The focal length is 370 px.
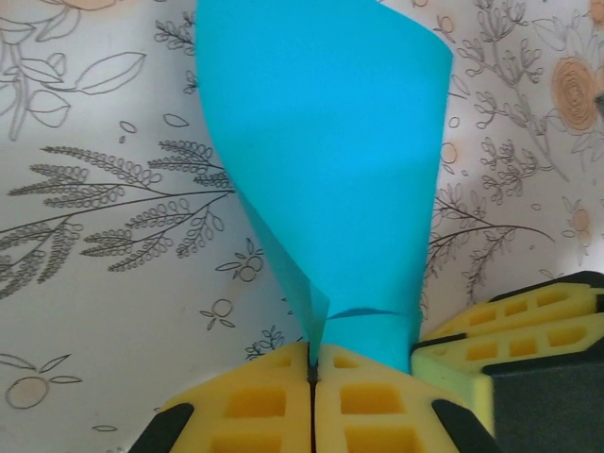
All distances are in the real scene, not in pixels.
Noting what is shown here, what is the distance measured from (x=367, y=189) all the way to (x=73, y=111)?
0.092 metres

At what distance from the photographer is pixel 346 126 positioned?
12.8cm

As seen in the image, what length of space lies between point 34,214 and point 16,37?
1.80 inches

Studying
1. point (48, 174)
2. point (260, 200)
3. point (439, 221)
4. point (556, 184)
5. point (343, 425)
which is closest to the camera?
point (343, 425)

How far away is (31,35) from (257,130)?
6.3 cm

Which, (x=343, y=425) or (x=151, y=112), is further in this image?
(x=151, y=112)

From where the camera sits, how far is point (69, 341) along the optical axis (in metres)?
0.096

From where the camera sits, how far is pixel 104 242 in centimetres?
10.0

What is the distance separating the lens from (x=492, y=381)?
10.1 centimetres

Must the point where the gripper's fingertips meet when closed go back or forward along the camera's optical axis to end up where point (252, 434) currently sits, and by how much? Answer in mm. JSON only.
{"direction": "back", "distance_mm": 36}

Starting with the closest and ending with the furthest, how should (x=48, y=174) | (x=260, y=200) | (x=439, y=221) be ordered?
(x=48, y=174) → (x=260, y=200) → (x=439, y=221)

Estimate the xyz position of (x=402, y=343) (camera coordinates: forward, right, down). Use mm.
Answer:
(134, 35, 42)

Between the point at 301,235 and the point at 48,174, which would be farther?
the point at 301,235

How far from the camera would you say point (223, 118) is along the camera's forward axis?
0.114 m

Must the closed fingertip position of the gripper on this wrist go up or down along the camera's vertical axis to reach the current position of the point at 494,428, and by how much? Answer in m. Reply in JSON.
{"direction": "down", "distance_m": 0.023}

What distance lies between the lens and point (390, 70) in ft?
0.447

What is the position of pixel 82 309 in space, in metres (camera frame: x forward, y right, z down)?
(0.098, -0.060, 0.022)

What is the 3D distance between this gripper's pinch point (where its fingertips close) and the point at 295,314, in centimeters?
2.5

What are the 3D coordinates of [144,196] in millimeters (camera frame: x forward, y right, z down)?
(105, -46, -9)

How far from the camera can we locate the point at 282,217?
120 millimetres

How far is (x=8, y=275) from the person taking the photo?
0.300 ft

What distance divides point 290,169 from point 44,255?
7.3 cm

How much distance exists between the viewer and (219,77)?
0.372 feet

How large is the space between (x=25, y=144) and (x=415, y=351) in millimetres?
137

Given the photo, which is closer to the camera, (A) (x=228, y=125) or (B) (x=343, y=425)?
(B) (x=343, y=425)

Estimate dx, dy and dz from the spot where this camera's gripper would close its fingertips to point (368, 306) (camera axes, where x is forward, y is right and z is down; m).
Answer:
(0.035, 0.020, -0.007)
